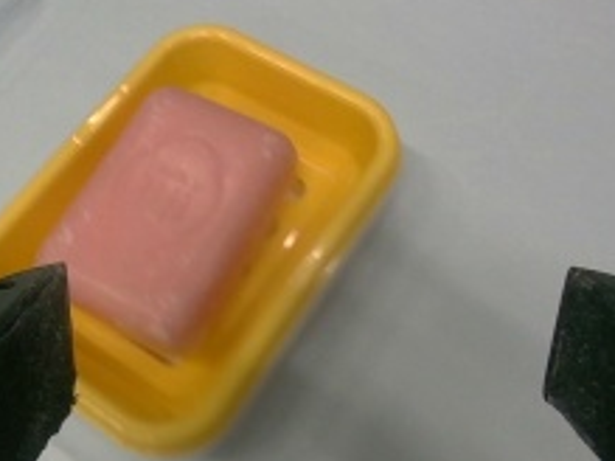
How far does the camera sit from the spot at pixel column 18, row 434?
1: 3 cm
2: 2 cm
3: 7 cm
3
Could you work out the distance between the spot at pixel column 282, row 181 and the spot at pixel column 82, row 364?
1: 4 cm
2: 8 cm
2
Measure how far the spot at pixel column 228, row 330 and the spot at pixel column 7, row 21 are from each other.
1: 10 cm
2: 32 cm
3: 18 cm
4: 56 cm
3
